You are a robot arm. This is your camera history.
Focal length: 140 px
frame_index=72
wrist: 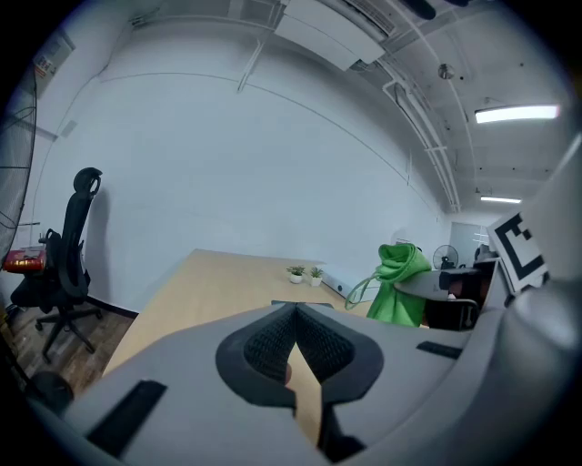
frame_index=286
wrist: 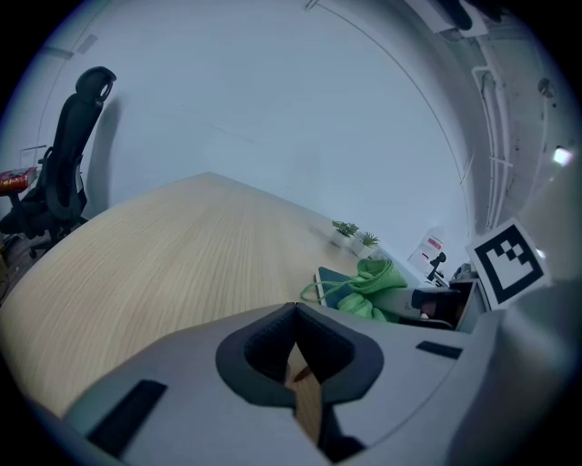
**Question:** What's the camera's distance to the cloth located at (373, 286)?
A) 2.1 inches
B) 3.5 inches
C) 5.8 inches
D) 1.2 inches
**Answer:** C)

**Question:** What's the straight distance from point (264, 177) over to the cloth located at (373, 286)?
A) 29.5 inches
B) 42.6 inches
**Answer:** A)

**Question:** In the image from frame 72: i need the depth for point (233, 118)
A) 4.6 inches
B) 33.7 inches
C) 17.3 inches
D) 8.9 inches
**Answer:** B)

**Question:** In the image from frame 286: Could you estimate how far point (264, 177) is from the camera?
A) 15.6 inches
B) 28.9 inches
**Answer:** B)

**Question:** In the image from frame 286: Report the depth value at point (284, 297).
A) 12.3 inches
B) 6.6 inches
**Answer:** B)

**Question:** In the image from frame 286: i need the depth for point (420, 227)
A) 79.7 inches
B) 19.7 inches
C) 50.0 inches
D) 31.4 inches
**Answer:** C)

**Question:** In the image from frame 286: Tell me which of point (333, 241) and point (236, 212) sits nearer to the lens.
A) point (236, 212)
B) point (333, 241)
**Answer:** A)

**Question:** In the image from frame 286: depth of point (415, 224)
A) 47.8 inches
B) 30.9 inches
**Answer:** A)

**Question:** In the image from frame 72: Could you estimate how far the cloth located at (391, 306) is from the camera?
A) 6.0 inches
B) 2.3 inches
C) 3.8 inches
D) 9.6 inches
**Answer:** A)

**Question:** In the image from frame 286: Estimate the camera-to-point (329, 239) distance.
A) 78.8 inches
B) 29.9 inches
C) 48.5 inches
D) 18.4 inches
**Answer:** D)

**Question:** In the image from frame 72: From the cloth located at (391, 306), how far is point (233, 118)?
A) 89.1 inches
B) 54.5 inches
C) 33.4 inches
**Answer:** B)

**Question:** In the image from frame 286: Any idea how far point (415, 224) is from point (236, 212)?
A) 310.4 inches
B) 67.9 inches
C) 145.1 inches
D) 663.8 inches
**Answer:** B)

